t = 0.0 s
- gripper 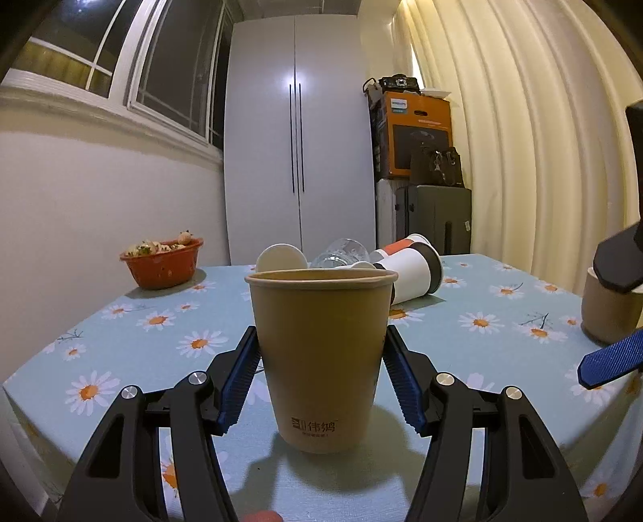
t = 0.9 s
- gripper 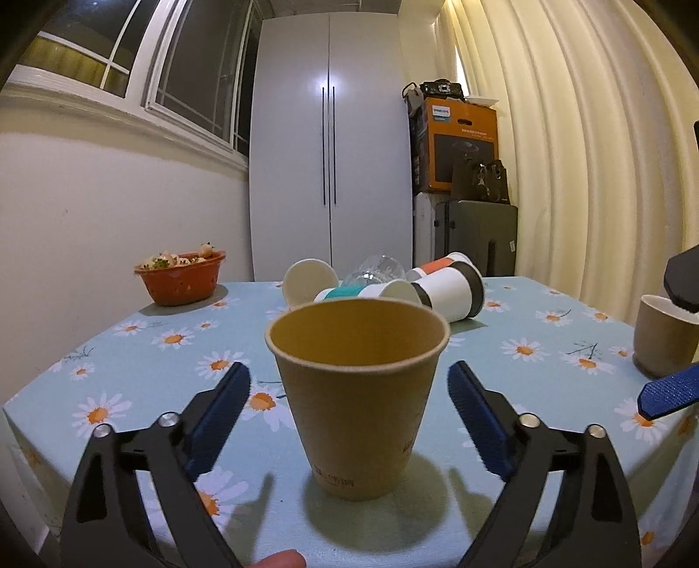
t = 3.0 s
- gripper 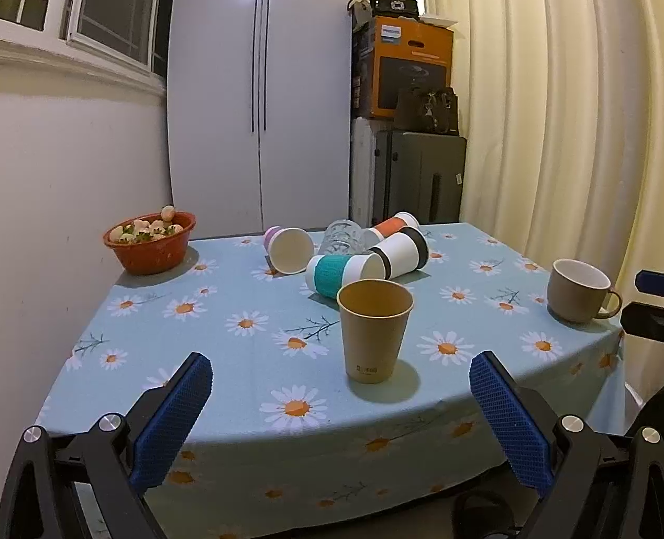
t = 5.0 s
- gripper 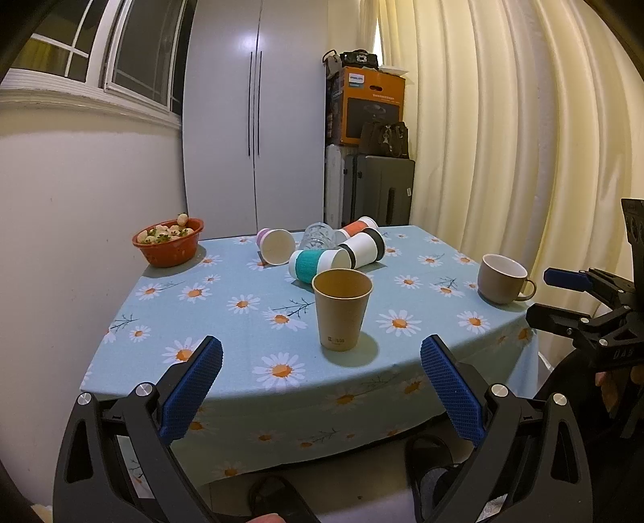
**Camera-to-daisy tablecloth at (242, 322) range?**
34.5 centimetres

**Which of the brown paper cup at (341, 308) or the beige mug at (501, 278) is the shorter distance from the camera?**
The brown paper cup

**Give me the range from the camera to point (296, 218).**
182.2 centimetres

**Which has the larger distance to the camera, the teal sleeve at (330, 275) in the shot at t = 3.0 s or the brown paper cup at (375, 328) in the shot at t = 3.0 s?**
The teal sleeve

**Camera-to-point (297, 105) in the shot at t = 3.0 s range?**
156.6 centimetres

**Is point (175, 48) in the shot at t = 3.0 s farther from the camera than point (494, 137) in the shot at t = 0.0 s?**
Yes

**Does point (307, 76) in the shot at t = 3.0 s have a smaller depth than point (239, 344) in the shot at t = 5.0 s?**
No

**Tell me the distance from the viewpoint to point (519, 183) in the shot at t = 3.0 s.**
109.9 centimetres

